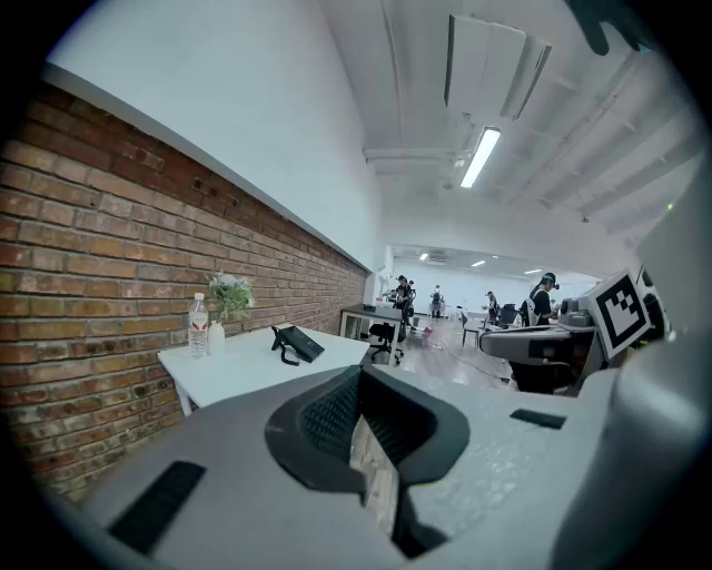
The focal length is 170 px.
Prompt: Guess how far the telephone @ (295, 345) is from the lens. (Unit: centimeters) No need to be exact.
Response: 64 cm.

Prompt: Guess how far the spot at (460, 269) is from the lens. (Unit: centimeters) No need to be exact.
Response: 474 cm.

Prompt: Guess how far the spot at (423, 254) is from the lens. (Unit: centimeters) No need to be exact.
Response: 491 cm.

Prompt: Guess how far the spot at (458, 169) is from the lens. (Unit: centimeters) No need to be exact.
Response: 206 cm.

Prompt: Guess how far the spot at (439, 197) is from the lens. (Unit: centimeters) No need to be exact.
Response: 320 cm.

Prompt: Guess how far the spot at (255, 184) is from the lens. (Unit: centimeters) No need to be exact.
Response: 58 cm.

